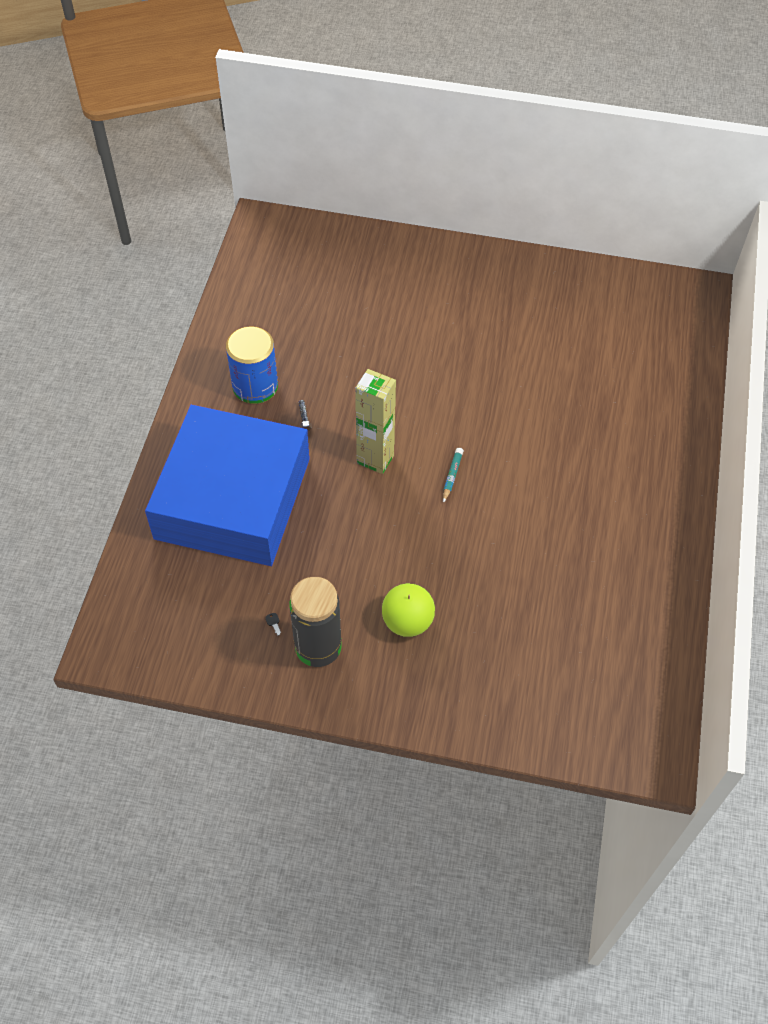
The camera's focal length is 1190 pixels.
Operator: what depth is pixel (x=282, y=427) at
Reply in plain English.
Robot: I'd say 1.80 m.
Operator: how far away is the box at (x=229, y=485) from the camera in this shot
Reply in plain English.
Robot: Around 1.74 m.
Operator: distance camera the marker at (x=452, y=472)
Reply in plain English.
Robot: Around 1.84 m.
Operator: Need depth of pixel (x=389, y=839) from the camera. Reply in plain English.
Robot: Roughly 2.47 m.
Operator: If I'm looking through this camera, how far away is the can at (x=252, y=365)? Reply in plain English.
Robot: 1.83 m or so.
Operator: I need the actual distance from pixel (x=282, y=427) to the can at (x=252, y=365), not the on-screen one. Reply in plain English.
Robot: It's about 0.12 m.
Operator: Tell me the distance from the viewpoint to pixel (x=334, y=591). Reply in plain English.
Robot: That's 1.57 m.
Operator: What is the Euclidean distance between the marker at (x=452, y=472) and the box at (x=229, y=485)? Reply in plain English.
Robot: Just about 0.35 m.
